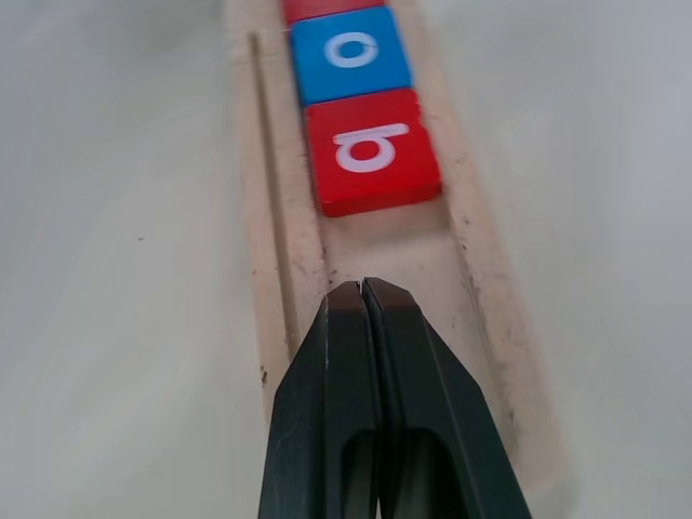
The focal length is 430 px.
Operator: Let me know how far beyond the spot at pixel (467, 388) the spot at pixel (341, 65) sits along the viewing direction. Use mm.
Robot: Roughly 56 mm
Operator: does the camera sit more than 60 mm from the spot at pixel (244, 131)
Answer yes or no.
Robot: Yes
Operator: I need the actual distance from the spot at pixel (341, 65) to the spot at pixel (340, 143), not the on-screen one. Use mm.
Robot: Roughly 27 mm
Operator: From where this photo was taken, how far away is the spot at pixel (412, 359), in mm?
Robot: Roughly 65 mm
